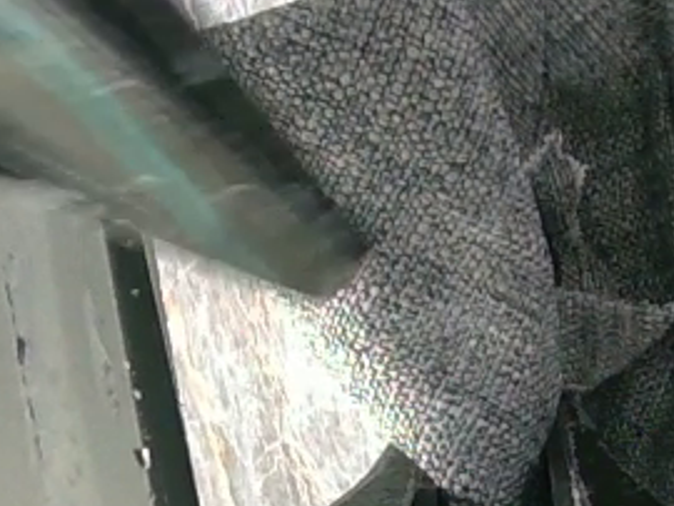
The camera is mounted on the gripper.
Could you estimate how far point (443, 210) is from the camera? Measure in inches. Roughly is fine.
4in

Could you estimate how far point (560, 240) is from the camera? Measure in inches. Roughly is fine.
5in

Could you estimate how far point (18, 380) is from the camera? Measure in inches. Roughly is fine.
13in

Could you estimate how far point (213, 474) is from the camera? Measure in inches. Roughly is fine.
10in

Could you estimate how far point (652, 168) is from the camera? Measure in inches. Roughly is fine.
5in

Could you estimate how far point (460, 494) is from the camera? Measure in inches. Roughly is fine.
4in

